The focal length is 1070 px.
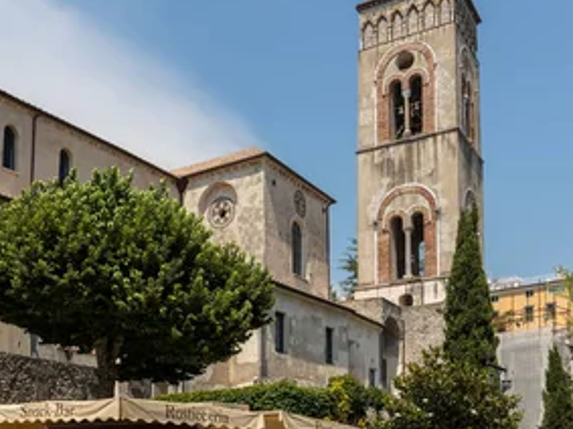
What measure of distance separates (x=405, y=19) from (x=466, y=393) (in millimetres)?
35708

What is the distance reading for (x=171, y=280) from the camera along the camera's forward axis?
2738 centimetres

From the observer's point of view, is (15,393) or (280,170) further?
(280,170)

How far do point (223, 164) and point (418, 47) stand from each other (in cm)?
1834

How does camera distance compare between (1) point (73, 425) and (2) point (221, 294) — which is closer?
(1) point (73, 425)

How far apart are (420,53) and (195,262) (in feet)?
125

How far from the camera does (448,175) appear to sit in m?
61.2

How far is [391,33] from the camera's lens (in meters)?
65.1

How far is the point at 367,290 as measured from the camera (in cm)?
6344

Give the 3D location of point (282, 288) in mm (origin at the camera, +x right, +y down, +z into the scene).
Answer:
(-182, 3219, 46594)

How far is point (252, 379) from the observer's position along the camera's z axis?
44.7m

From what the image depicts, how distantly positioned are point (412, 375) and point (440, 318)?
23.7m

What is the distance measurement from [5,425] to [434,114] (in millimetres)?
46072

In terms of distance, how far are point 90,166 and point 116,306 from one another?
19.7 m

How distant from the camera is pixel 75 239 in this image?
2643cm

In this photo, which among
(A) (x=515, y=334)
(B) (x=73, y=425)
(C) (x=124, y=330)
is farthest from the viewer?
(A) (x=515, y=334)

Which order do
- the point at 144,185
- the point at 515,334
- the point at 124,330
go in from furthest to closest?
the point at 515,334 > the point at 144,185 > the point at 124,330

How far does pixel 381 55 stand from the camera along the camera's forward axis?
65204 mm

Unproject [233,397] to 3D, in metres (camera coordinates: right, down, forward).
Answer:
(-1.66, 5.85, 33.83)

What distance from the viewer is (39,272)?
2616 cm

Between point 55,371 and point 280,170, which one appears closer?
point 55,371

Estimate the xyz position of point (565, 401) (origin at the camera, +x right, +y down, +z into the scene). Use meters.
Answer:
(10.85, 7.34, 42.75)

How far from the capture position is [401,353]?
193 feet
